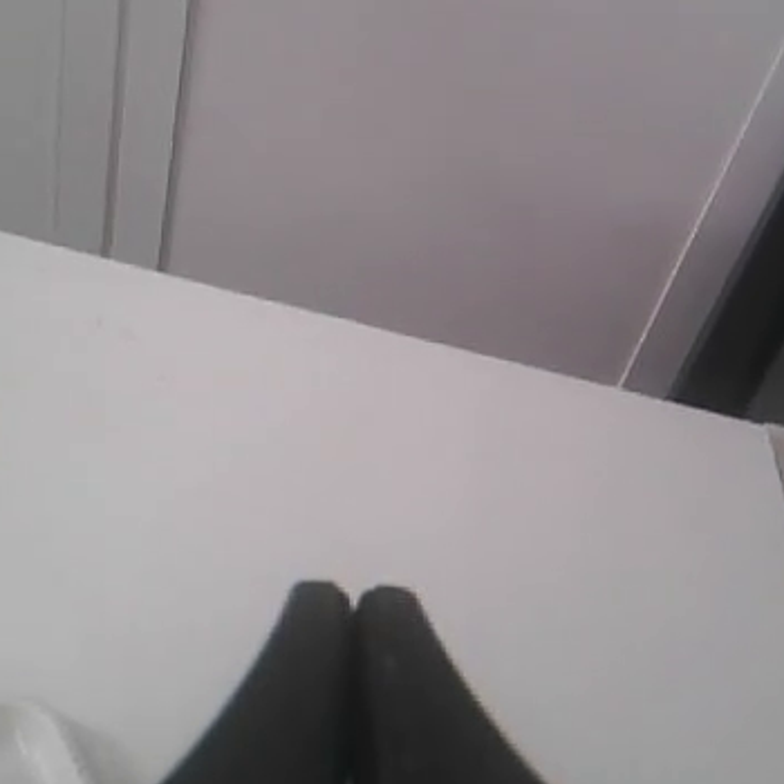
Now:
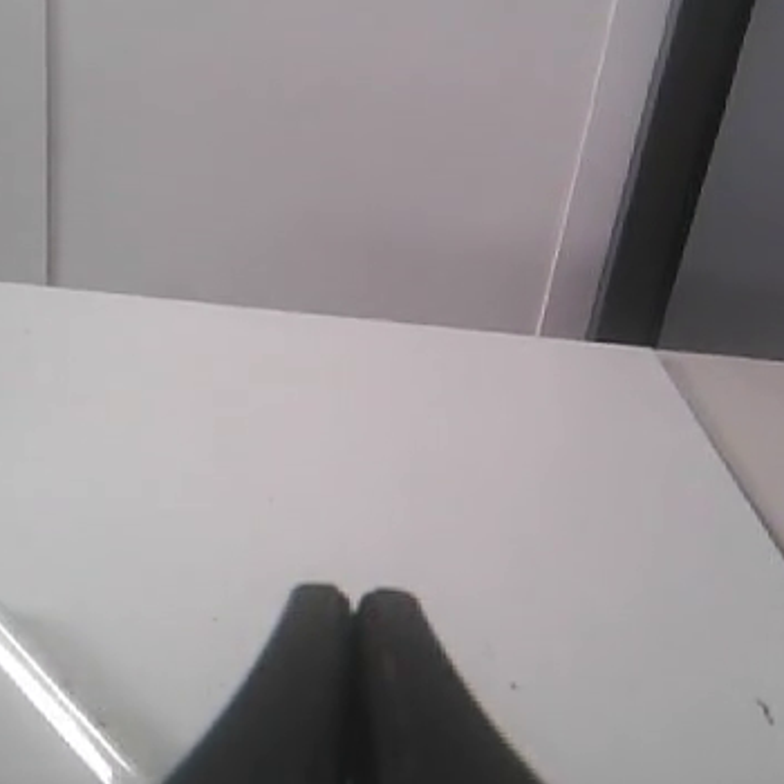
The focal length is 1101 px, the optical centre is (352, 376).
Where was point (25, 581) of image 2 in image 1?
[90, 682]
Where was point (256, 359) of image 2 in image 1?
[346, 397]
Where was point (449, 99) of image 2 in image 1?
[596, 62]
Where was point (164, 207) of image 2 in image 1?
[279, 130]
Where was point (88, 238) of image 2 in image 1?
[198, 149]
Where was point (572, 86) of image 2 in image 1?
[734, 66]
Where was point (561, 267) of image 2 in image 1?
[683, 249]
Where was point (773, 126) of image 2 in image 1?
out of view
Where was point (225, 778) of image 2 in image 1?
on the gripper
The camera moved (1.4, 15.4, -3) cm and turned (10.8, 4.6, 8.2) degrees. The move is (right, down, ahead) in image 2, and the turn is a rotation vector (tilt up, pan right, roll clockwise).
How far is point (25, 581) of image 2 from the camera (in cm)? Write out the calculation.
Match in image 1: (90, 682)
Lens distortion: small
With the camera's turn undone = (90, 682) rotated by (-10.8, -4.6, -8.2) degrees = (37, 976)
Parallax in y = 976 − 581 = 395 px
Pixels from centre = 976 − 376 = 600 px
Depth = (focal length × move down − pixels from centre × move ahead) / parallax = (1101 × 15.4 − 600 × (-3)) / 395 = (16955.4 − (-1800)) / 395 = 18755.4 / 395 = 47.5 cm
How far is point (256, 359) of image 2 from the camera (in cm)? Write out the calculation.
Match in image 1: (346, 397)
Lens distortion: small
With the camera's turn undone = (346, 397) rotated by (-10.8, -4.6, -8.2) degrees = (275, 615)
Parallax in y = 615 − 359 = 256 px
Pixels from centre = 615 − 376 = 239 px
Depth = (focal length × move down − pixels from centre × move ahead) / parallax = (1101 × 15.4 − 239 × (-3)) / 256 = (16955.4 − (-717)) / 256 = 17672.4 / 256 = 69.0 cm
